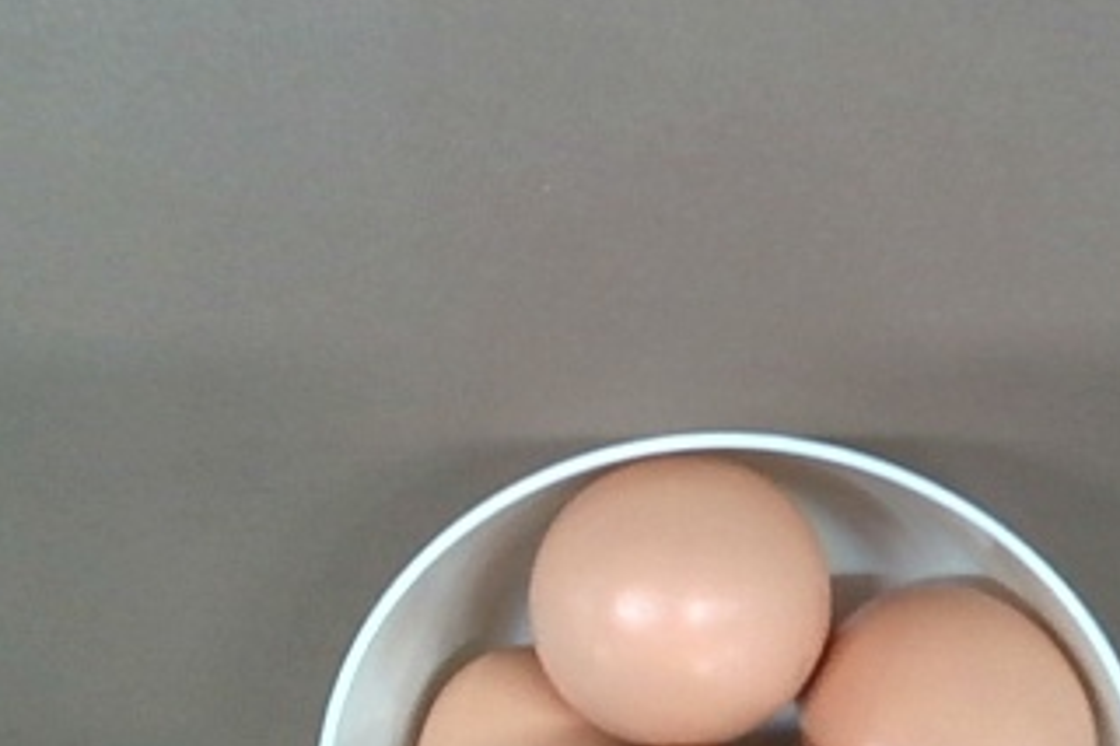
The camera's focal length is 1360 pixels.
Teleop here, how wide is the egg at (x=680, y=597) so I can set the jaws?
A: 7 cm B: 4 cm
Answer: B: 4 cm
